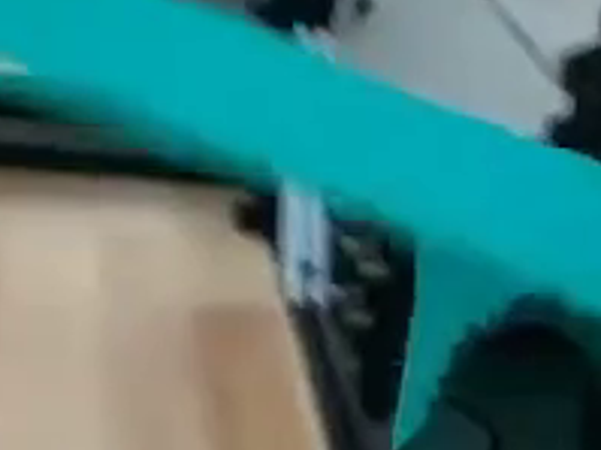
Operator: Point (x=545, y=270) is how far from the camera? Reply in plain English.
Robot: That's 0.3 feet.
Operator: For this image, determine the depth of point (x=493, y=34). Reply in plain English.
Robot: About 9.8 feet.
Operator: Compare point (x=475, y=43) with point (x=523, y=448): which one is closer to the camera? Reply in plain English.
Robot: It looks like point (x=523, y=448) is nearer.
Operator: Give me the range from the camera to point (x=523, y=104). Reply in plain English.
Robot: Roughly 8.6 feet from the viewpoint.
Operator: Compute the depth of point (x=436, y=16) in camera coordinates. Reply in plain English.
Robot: I'd estimate 9.8 feet.
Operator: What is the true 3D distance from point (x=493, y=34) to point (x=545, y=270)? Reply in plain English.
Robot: They're about 9.9 feet apart.
